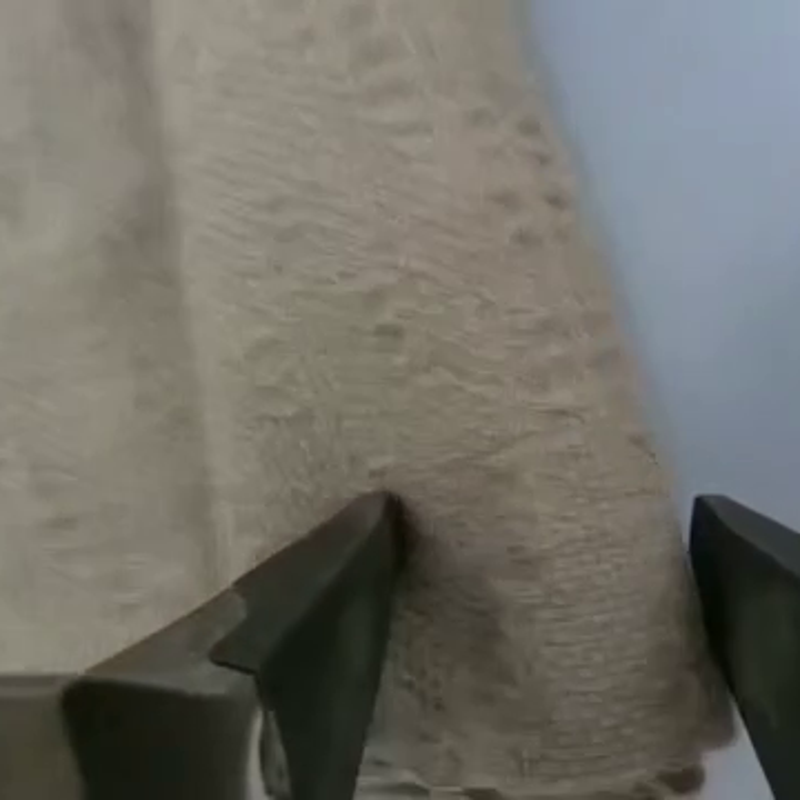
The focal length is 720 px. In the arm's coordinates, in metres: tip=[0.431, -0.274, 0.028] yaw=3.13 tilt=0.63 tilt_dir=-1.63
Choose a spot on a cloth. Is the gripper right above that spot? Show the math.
Cloth: pixel (185, 292)
Spot straight below the gripper: (541, 532)
Error right in the image: about -0.059 m
Error up in the image: about 0.042 m
Image right, in the arm's axes = (cos(yaw), sin(yaw)) = (cos(3.13), sin(3.13)) = (-1.000, 0.012)
Image up, in the arm's axes = (-sin(yaw), cos(yaw)) = (-0.012, -1.000)
Move = error right * image right + error up * image up = -0.059 * (-1.000, 0.012) + 0.042 * (-0.012, -1.000) = (0.058, -0.043) m
New position = tip + move = (0.431, -0.274) + (0.058, -0.043) = (0.489, -0.317) m
Distance to move = sqrt(0.058^2 + (-0.043)^2) = 0.072 m
Lined up (within 0.02 m)? 0.072 >= 0.02, so no
